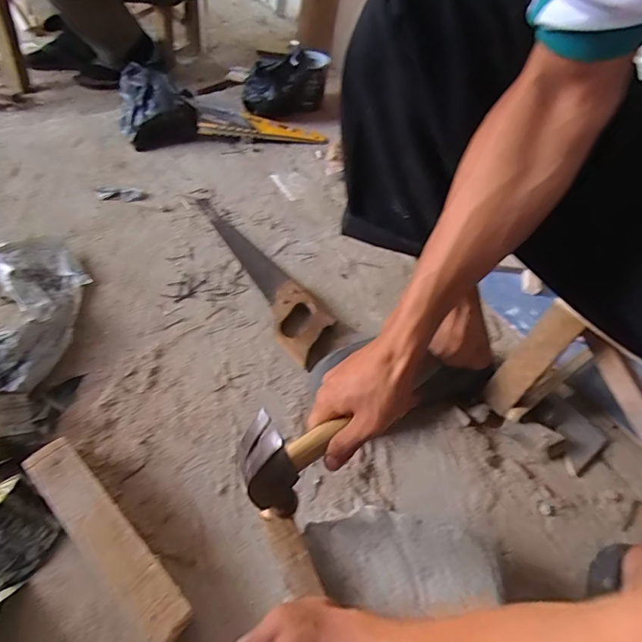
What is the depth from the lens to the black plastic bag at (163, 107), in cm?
104.8
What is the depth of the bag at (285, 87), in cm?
116.9
